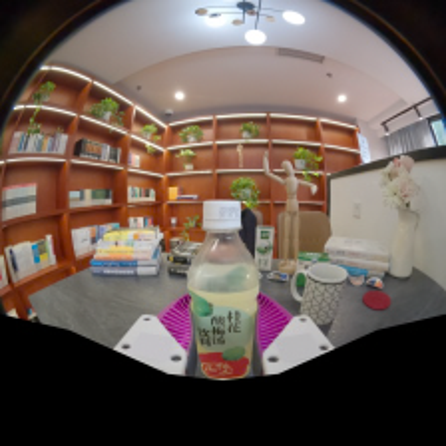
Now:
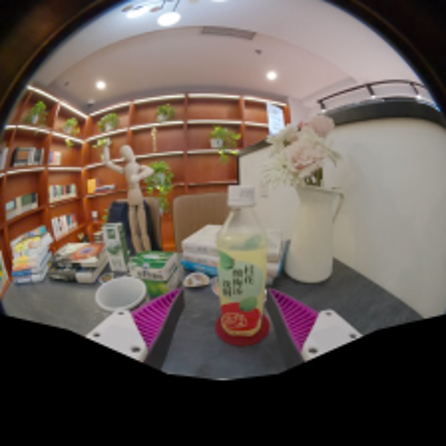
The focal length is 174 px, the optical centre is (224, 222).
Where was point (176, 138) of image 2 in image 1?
[261, 156]
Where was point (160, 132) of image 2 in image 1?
[245, 149]
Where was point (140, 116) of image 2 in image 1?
[223, 131]
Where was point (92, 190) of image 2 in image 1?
[174, 197]
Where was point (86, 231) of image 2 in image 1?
hidden
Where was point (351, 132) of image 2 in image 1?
[421, 168]
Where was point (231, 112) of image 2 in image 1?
[310, 134]
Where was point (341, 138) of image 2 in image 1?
[415, 172]
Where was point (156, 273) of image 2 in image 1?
hidden
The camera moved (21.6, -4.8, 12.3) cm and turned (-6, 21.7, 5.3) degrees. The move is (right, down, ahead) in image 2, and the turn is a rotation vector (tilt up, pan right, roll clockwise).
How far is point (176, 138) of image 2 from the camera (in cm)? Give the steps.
In image 1: (261, 156)
Lens distortion: too large to triangulate
Depth by eye ≈ 221.5 cm
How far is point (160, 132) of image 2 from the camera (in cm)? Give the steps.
In image 1: (245, 149)
Lens distortion: too large to triangulate
Depth by eye ≈ 214.0 cm
